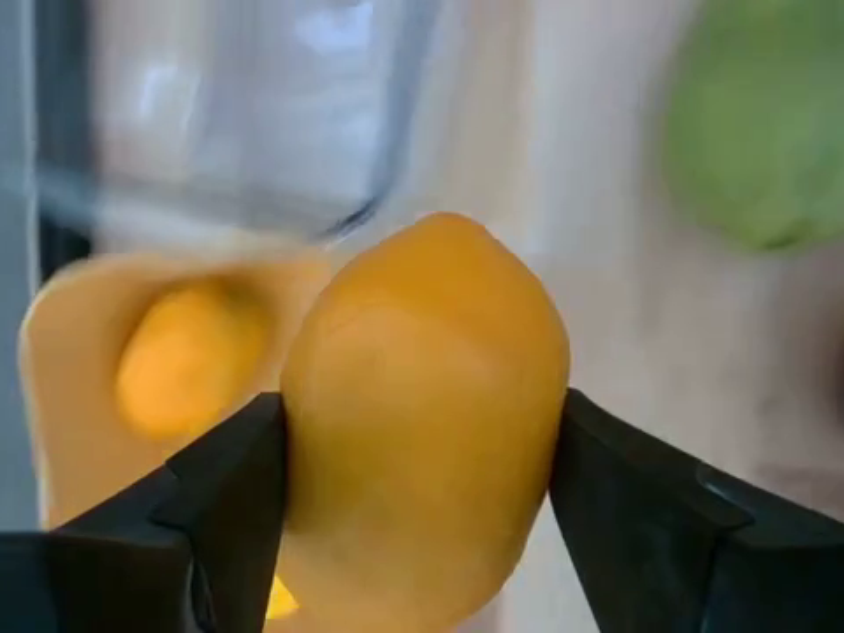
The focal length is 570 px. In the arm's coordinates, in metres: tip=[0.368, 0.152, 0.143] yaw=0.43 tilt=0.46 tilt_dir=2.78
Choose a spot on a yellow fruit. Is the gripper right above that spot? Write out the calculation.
Yellow fruit: pixel (426, 366)
Where the gripper would land: (416, 421)
Error right in the picture ≈ 0.008 m
Error up in the picture ≈ 0.013 m
Picture right, in the arm's axes = (cos(yaw), sin(yaw)) = (cos(0.43), sin(0.43)) = (0.909, 0.417)
Picture up, in the arm's axes = (-sin(yaw), cos(yaw)) = (-0.417, 0.909)
Move = error right × picture right + error up × picture up = 0.008 × (0.909, 0.417) + 0.013 × (-0.417, 0.909) = (0.002, 0.015) m
New position = tip + move = (0.368, 0.152) + (0.002, 0.015) = (0.370, 0.167) m
Distance to move = √(0.002² + 0.015²) = 0.015 m
Lined up (within 0.02 m)? 0.015 < 0.02, so yes
